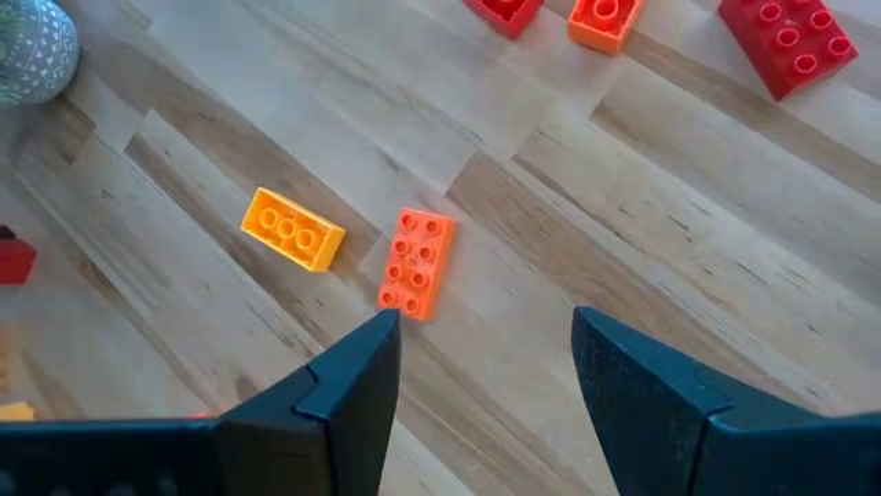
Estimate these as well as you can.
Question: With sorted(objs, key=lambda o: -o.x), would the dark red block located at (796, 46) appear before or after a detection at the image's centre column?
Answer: Before

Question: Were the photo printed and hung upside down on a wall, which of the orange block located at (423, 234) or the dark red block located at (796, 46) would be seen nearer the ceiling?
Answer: The orange block

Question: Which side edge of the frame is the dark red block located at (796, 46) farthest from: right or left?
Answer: Left

